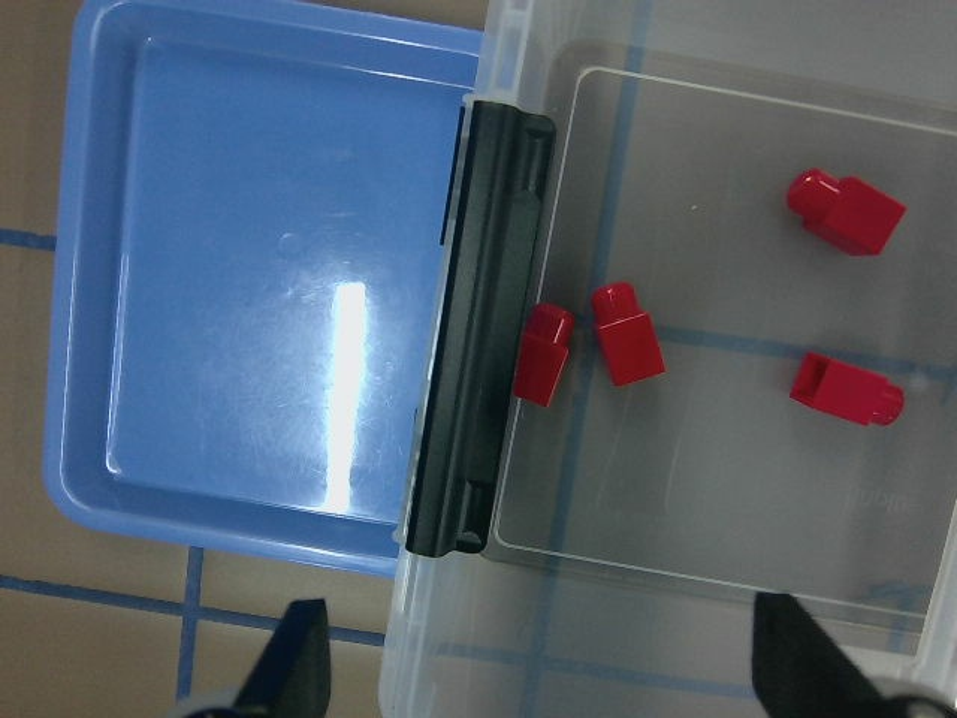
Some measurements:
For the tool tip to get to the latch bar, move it 14 millimetres left, 57 millimetres up and 119 millimetres forward.
